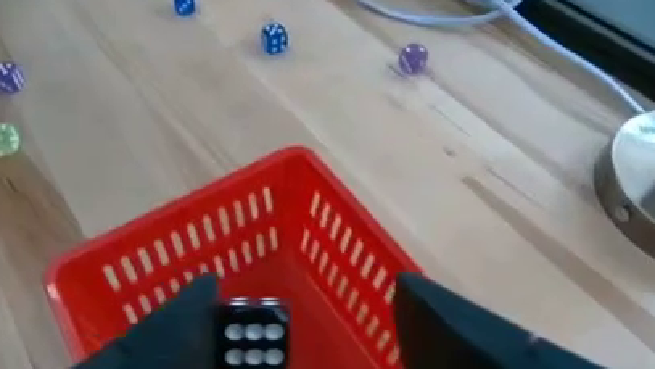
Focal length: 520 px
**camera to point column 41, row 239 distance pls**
about 0.241 m

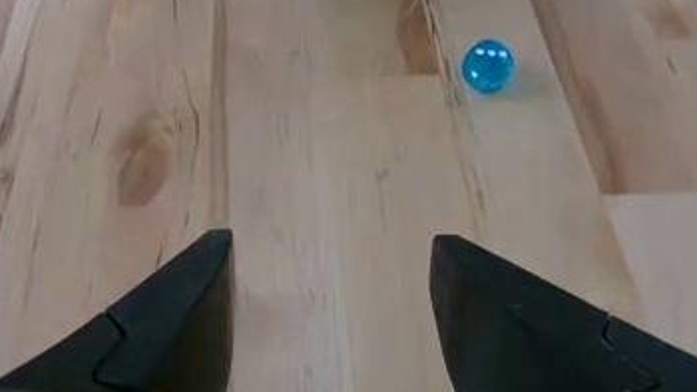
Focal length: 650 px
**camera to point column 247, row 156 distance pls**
about 0.229 m

